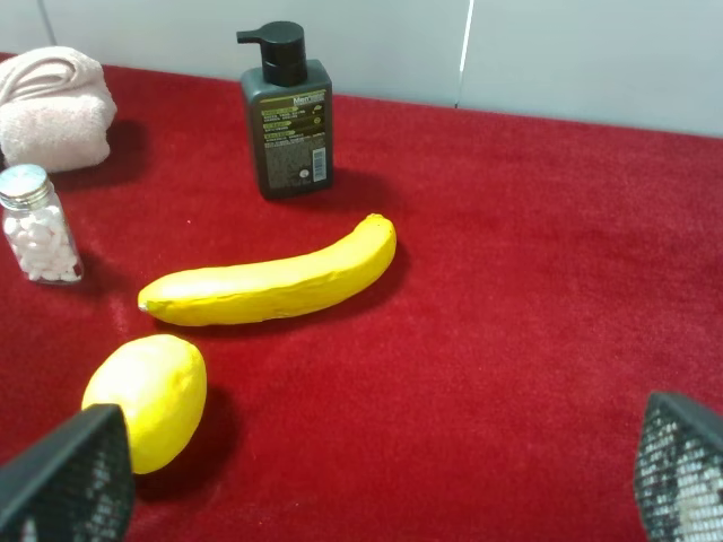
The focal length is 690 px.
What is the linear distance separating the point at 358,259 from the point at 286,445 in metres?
0.136

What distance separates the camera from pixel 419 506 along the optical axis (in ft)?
1.280

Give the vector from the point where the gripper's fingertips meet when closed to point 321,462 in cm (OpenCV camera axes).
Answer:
(-2.8, 8.2, 28.6)

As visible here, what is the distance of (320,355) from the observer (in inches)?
18.03

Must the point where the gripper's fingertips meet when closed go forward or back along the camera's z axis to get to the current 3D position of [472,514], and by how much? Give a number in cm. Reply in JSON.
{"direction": "forward", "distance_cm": 26.8}

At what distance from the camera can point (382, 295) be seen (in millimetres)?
496

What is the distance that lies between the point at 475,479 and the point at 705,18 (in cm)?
44.1

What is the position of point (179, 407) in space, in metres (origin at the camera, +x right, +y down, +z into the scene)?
(-0.101, 0.074, 0.378)

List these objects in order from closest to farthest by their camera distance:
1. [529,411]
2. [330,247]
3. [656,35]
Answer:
[529,411] → [330,247] → [656,35]

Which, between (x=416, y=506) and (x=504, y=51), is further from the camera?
(x=504, y=51)

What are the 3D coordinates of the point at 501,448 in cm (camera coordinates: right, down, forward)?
(8.2, 10.6, 41.7)

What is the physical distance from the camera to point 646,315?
49.3cm

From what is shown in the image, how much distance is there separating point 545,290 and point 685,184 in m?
0.189

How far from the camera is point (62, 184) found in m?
0.564

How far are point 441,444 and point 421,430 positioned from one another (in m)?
0.014

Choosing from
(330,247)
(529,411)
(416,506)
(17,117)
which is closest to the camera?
(416,506)

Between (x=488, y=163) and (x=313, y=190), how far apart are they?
15.8 cm

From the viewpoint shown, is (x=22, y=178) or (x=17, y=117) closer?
(x=22, y=178)

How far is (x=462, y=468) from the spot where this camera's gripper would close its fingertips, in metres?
0.305

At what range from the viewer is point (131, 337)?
0.462 metres

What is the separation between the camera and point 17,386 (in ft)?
1.425

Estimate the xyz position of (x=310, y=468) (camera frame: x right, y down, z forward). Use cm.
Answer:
(-3.2, 11.4, 40.4)

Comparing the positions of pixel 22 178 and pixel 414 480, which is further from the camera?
pixel 22 178

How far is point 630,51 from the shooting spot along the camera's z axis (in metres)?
0.615

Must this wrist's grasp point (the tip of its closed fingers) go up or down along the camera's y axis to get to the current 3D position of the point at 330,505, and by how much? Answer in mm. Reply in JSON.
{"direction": "down", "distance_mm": 101}

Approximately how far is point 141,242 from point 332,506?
0.254m

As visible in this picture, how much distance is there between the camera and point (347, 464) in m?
0.406
